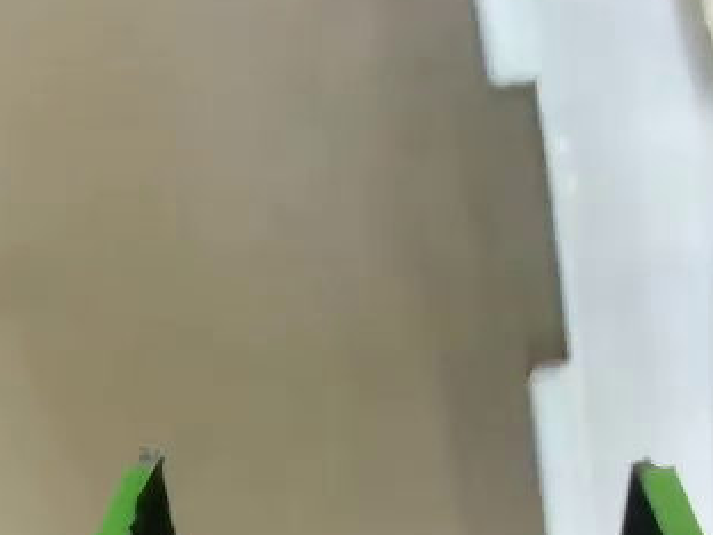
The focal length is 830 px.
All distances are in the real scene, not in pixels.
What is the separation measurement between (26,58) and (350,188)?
0.453ft

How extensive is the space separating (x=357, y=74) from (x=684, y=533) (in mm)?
213

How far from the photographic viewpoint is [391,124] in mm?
294

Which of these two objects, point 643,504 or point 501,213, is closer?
point 643,504

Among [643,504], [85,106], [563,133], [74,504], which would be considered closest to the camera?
[643,504]

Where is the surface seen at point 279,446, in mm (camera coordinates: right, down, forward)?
(-31, 72, 327)

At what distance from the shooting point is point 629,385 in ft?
0.980

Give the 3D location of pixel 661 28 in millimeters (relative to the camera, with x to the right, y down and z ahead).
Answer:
(107, -84, 269)

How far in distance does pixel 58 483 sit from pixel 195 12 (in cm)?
20.8

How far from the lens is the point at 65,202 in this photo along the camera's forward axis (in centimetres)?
31.2

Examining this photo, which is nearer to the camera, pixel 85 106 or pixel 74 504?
pixel 85 106

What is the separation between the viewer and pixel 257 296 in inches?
12.34

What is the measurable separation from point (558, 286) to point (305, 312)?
96mm

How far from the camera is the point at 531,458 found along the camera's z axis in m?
0.319

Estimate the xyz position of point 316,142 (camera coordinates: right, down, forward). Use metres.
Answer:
(-0.015, -0.045, 0.298)

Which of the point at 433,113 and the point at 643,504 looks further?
the point at 433,113

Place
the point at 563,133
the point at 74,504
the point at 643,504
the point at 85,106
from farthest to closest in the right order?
1. the point at 74,504
2. the point at 85,106
3. the point at 563,133
4. the point at 643,504

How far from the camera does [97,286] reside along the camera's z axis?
0.319m

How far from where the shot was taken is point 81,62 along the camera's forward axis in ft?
0.982

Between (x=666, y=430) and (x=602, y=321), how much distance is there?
53 mm

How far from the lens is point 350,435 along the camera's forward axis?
0.323m

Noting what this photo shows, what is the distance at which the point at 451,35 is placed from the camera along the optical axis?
28.5 cm

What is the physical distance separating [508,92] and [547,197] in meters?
0.041
